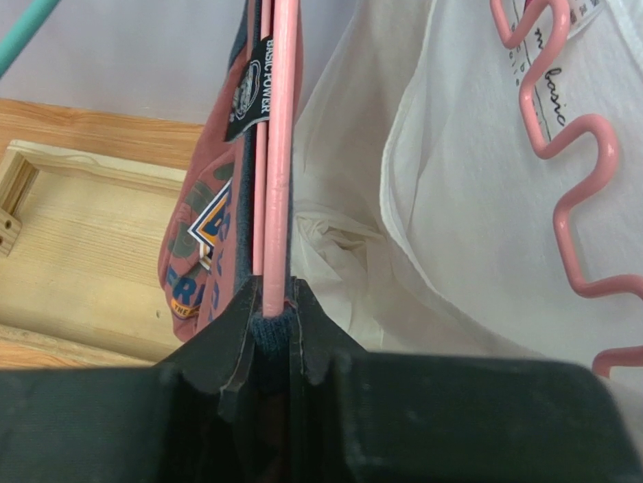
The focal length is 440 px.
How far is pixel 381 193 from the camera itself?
28.1cm

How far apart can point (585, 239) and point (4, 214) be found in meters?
0.577

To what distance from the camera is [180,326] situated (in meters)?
0.423

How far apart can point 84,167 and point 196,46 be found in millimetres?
208

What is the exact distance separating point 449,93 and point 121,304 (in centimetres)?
42.5

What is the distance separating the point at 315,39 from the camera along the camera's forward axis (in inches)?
17.55

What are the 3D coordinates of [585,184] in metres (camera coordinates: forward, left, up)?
(0.137, -0.076, 0.017)

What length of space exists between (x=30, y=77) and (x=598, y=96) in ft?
2.135

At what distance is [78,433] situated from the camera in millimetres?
29

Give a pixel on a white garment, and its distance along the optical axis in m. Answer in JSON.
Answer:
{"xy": [458, 199], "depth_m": 0.228}

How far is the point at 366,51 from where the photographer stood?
30.9 centimetres

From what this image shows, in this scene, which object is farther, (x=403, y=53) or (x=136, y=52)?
(x=136, y=52)

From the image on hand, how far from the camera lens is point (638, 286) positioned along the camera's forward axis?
0.120 metres

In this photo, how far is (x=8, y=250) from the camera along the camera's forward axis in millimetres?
505

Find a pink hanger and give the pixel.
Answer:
(281, 148)

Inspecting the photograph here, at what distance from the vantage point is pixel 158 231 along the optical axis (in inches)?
21.00

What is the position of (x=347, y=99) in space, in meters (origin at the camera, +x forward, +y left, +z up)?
(0.356, -0.020, 0.113)

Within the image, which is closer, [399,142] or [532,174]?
[532,174]

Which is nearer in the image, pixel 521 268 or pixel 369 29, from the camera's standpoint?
pixel 521 268
